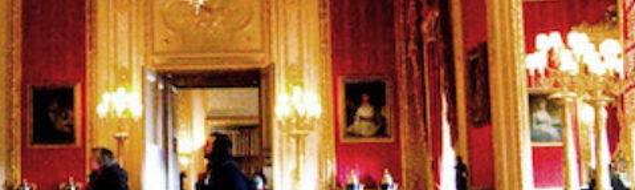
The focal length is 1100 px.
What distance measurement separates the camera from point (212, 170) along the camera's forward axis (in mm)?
8533

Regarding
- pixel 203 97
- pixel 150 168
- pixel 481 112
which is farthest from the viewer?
pixel 203 97

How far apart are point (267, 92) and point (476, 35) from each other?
361cm

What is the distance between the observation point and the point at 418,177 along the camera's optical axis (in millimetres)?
13391

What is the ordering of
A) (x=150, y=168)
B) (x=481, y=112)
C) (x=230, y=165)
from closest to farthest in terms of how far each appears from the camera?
(x=230, y=165) < (x=481, y=112) < (x=150, y=168)

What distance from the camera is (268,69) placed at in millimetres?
13410

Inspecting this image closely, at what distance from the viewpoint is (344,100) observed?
13.5 meters

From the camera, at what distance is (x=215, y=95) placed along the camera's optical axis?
20.8m

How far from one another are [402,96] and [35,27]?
4580 millimetres

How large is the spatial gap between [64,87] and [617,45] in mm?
7086

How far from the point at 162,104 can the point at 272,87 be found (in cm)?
144

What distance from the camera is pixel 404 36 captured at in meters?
13.5

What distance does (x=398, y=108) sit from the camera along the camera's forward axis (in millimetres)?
13563

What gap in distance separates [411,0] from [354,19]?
77cm

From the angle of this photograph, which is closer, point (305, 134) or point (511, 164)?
point (511, 164)

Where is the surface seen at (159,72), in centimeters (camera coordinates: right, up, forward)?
(-194, 27, 1351)

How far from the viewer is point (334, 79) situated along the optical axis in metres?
13.6

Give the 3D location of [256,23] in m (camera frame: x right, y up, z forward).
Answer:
(-0.75, 0.87, 13.49)

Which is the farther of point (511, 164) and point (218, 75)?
point (218, 75)

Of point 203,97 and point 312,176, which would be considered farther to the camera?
point 203,97

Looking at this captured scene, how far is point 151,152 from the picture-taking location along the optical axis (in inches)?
514

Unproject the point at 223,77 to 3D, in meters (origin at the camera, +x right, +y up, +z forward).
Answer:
(-1.20, 0.22, 14.03)

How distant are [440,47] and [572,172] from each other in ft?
11.7
